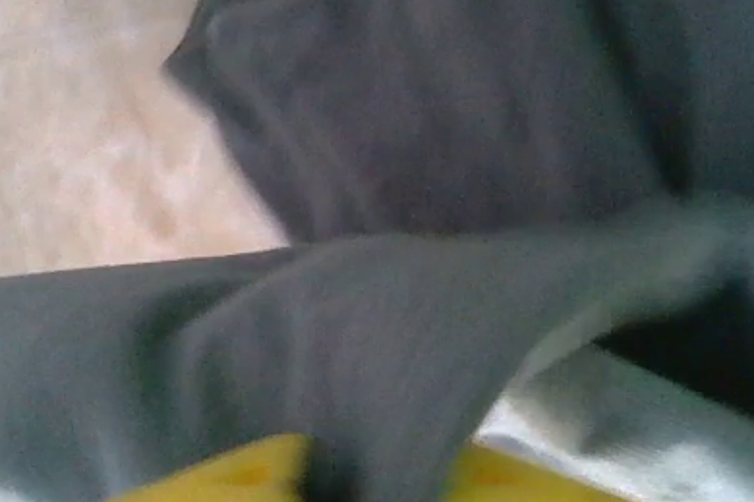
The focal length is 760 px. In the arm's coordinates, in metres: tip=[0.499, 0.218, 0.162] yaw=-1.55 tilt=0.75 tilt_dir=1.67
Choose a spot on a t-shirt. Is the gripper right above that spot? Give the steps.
T-shirt: at (519, 62)
Spot straight below the gripper: (750, 133)
Error right in the picture ≈ -0.064 m
Error up in the picture ≈ 0.002 m
Picture right, in the arm's axes = (cos(yaw), sin(yaw)) = (cos(-1.55), sin(-1.55)) = (0.021, -1.000)
Picture up, in the arm's axes = (-sin(yaw), cos(yaw)) = (1.000, 0.021)
Move = error right × picture right + error up × picture up = -0.064 × (0.021, -1.000) + 0.002 × (1.000, 0.021) = (0.001, 0.064) m
Goal = tip + move = (0.499, 0.218) + (0.001, 0.064) = (0.500, 0.282) m
Distance to move = √(0.001² + 0.064²) = 0.064 m
Lined up (within 0.02 m)? 0.064 ≥ 0.02, so no
